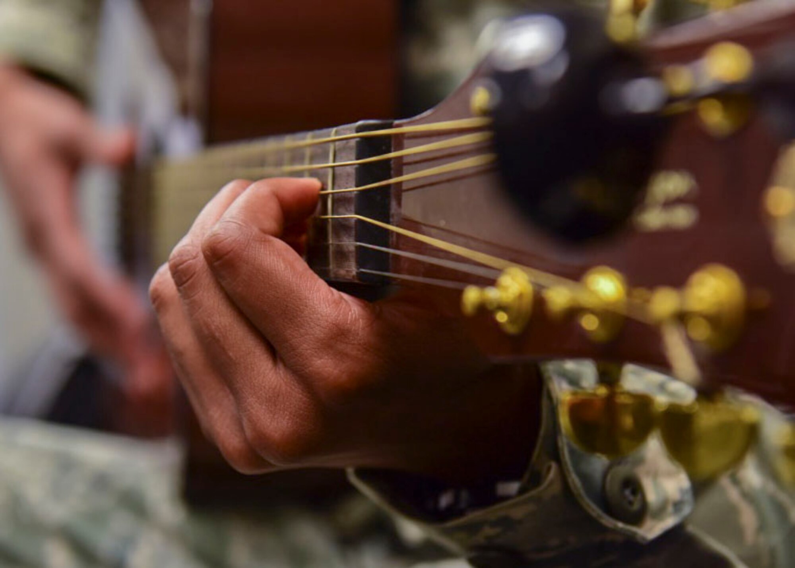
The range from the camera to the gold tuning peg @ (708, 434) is 30 centimeters.
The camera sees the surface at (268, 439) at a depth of 40 centimeters.
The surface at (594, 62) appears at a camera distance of 29 centimeters.
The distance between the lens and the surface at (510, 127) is 30 centimeters.
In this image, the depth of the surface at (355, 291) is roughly 40 centimeters.
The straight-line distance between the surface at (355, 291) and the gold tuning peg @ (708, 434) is 13 centimeters.
